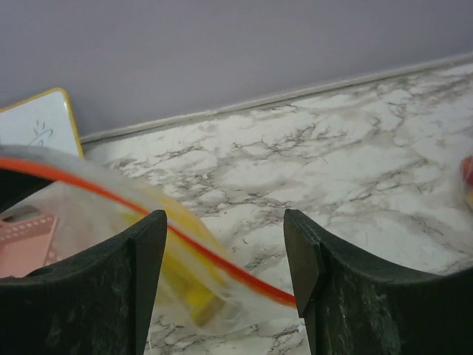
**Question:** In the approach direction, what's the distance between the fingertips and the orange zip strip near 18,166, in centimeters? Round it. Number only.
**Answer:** 6

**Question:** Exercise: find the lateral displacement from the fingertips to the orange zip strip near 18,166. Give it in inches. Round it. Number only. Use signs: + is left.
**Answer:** 6

